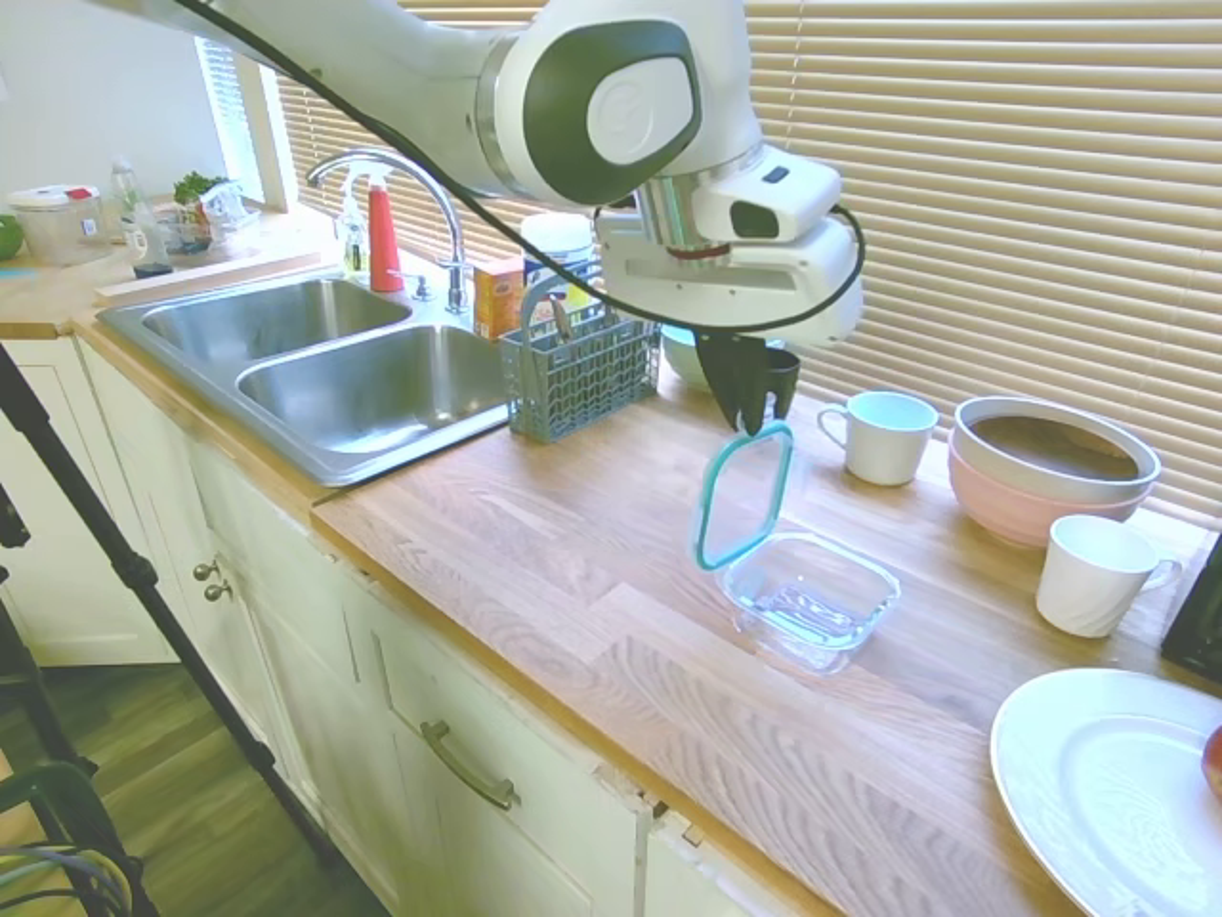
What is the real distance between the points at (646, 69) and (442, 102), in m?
0.12
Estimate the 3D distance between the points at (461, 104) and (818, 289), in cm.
23.3
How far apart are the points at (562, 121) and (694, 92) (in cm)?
8.0
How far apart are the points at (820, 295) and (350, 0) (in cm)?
30.7
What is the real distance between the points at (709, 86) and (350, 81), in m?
0.20
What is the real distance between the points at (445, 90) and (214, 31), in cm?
11.9
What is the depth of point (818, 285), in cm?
45.5
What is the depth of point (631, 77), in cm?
36.6
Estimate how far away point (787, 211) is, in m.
0.43
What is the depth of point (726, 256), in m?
0.49
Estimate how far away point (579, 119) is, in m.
0.36
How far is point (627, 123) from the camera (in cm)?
37.4
